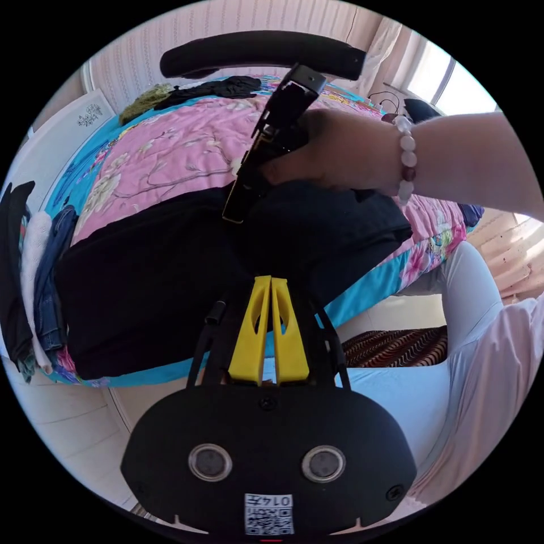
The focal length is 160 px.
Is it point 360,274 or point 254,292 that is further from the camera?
point 360,274

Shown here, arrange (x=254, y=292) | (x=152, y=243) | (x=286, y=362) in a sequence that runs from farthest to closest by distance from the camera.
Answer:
(x=152, y=243) → (x=254, y=292) → (x=286, y=362)

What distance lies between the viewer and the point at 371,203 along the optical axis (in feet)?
0.68

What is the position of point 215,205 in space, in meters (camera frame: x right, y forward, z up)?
(-0.078, 0.192, 0.096)

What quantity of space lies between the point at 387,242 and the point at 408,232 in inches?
2.70

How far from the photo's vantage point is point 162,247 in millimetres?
170

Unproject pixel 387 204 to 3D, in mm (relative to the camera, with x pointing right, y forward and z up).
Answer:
(197, 215, 126)

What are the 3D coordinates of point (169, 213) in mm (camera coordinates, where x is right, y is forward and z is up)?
(-141, 181, 88)

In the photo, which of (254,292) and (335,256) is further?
(335,256)

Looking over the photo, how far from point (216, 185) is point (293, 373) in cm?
25.5

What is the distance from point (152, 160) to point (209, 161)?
0.17 metres

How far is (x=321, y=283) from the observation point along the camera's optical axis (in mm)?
176

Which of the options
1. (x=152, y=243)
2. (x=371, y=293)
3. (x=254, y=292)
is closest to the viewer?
(x=254, y=292)

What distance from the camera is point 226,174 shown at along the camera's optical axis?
220 millimetres

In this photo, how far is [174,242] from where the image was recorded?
0.17 m

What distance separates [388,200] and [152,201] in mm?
393

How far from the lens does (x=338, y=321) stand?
24.2 cm

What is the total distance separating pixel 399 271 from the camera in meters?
0.26

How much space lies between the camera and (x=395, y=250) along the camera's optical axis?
0.22 m

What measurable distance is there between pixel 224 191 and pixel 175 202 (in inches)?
2.91

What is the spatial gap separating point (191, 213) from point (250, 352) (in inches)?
7.46

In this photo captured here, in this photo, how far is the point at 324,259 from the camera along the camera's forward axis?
173 millimetres

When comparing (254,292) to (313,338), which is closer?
(313,338)
